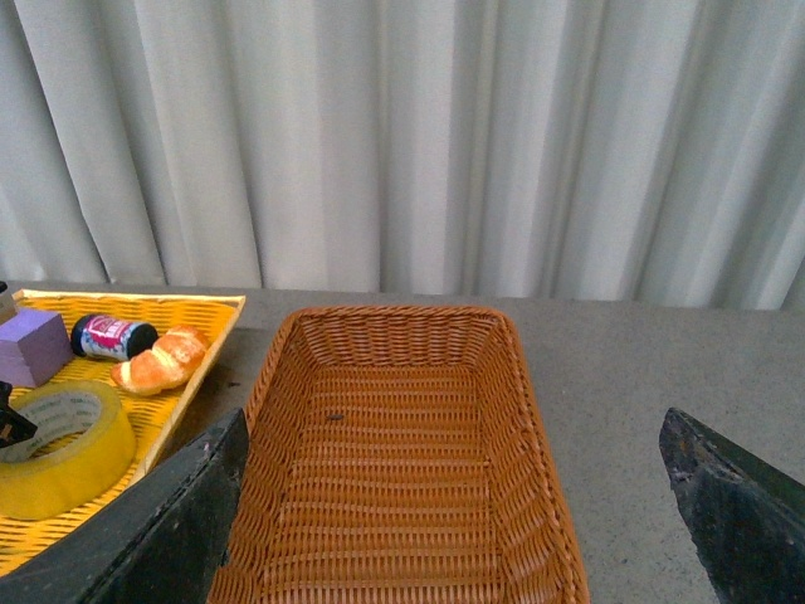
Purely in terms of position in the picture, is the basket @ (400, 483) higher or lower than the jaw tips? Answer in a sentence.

The basket @ (400, 483) is lower in the picture.

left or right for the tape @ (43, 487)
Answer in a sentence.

Relative to my fingers, the tape @ (43, 487) is on my left.

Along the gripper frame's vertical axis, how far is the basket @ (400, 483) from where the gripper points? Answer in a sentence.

For the arm to point straight at the basket @ (400, 483), its up/down shift in the end effector's frame is 26.3 centimetres down.

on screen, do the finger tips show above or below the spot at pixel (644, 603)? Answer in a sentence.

The finger tips appear above the spot at pixel (644, 603) in the image.

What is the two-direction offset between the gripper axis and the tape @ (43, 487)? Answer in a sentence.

In the gripper frame, pointing the fingers straight at the tape @ (43, 487) calls for a shift of 28.3 centimetres left and 23.9 centimetres down.

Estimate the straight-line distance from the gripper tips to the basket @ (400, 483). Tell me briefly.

Straight-line range from the fingertips to the basket @ (400, 483): 33.7 centimetres.

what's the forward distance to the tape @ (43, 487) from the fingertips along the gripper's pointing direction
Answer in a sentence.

Counting only the direction the gripper points, the tape @ (43, 487) is ahead of the jaw tips by 18.3 centimetres.

